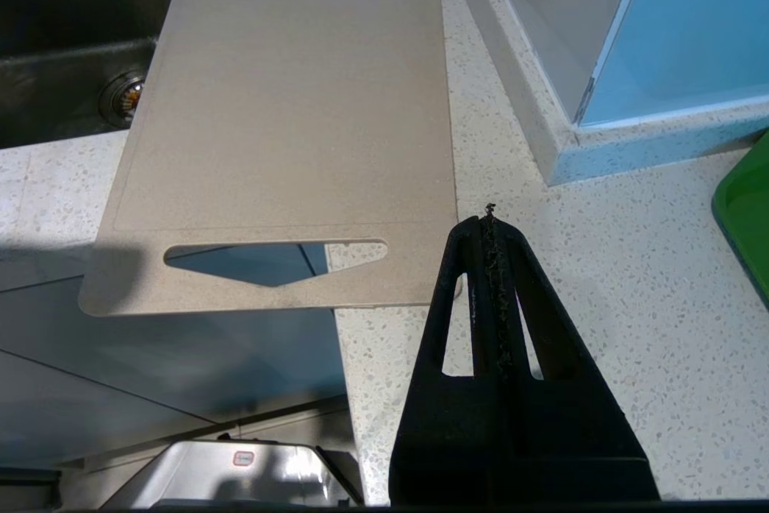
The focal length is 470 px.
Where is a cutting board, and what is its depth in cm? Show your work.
Location: (289, 146)
Edges: (124, 150), (450, 139)
Size in pixels = sqrt((450 - 124)**2 + (150 - 139)**2) = 326 px
Real size ~ 25.0 cm
Depth = focal length * real size / size in pixels = 470 * 25.0 / 326 = 36.0 cm
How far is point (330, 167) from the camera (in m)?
0.357
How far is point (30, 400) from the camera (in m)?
0.600
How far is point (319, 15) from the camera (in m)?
0.428
